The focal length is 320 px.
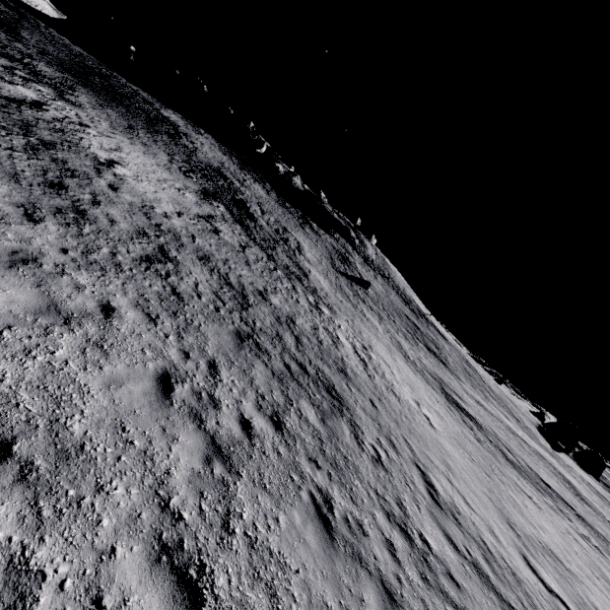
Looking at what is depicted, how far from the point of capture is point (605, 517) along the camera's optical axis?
32.9 meters

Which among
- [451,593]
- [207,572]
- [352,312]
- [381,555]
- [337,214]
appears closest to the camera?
[207,572]

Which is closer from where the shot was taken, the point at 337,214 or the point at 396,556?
the point at 396,556

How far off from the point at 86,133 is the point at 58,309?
57.9 ft

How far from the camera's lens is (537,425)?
71956 mm

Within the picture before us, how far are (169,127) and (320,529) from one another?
42.4 m

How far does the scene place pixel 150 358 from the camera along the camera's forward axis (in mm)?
6827

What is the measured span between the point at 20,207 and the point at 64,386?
638 cm

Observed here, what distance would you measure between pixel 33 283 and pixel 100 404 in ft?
10.6

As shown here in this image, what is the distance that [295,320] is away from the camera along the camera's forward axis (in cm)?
1605

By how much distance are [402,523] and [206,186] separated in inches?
1128

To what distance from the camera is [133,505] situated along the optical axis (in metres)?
4.20

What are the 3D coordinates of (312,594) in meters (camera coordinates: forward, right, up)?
(4.82, 0.12, -4.37)

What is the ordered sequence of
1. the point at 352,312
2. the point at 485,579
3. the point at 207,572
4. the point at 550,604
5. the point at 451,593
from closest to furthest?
the point at 207,572 < the point at 451,593 < the point at 485,579 < the point at 550,604 < the point at 352,312

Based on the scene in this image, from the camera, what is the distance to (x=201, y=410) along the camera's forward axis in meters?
6.53

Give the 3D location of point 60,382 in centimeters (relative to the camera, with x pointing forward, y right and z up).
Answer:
(497, -380, -121)

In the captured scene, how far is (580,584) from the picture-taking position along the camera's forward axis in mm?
12558

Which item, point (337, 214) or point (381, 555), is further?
point (337, 214)

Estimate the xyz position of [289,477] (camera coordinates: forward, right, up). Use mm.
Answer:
(6601, -322, -3579)

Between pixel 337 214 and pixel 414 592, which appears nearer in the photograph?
pixel 414 592

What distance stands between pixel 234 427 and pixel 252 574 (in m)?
2.68

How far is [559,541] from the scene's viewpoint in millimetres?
15452

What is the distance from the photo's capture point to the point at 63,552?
3385 mm
